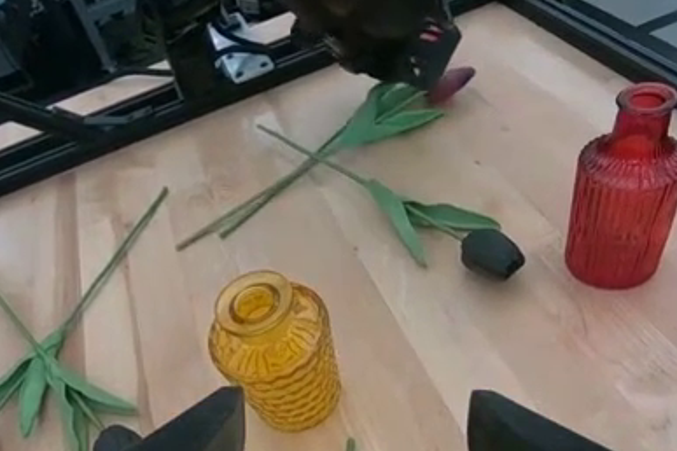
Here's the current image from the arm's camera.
Q1. If you average the pixel positions of the green leaf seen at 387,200 and the red vase seen at 632,166, is the result to the right or left of the green leaf?
A1. Right.

Q2. If y grows downward from the top of the photo, does the yellow ribbed vase seen at 272,348 have a bigger y than the green leaf?
A2. Yes.

Q3. Nudging the green leaf sideways with fingers on its right side in the camera's view: away from the gripper or toward the gripper?
A3. Toward the gripper.

